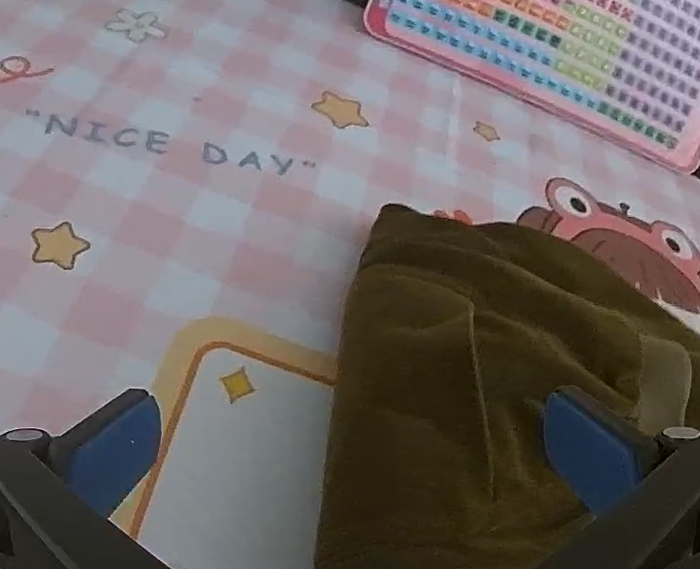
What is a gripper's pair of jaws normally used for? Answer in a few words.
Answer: Grasping and holding objects
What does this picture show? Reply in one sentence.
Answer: A folded piece of olive-brown fabric, which looks like a garment, lies between the blue-tipped jaws of a gripper on a cartoon-patterned surface, with a colourful keyboard-like item at the top right.
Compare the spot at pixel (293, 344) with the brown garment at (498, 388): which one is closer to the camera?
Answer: The brown garment at (498, 388)
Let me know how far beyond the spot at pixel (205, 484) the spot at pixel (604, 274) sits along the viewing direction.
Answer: 4 inches
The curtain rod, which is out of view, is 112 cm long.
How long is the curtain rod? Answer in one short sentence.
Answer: The curtain rod is 112 cm long.
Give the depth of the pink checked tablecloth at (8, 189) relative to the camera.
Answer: 11 inches
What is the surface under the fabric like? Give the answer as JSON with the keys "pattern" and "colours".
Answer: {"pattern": "checked, with cartoon decorations", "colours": ["pink", "white"]}
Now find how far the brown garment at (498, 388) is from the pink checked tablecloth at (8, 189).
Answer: 9 inches
